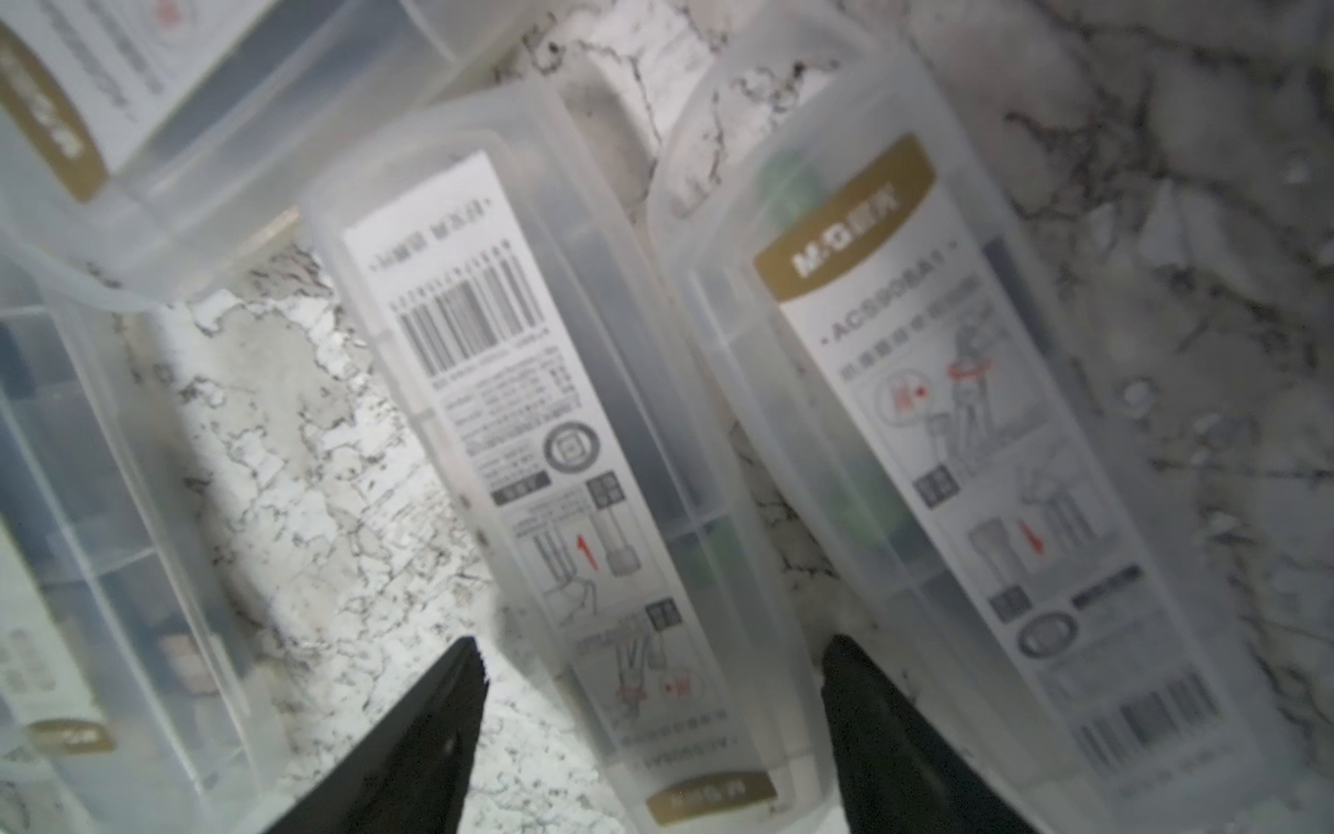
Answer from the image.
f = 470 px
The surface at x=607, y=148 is 0.0cm above the table.
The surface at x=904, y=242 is 1.8cm above the table.
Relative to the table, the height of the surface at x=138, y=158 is 1.9cm.
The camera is 8.4cm above the table.
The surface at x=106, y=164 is 2.0cm above the table.
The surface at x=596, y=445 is 1.8cm above the table.
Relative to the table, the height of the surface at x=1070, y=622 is 1.9cm.
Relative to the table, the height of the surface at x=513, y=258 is 1.7cm.
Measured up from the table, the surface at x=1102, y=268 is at 0.0cm.
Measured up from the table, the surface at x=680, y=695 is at 1.9cm.
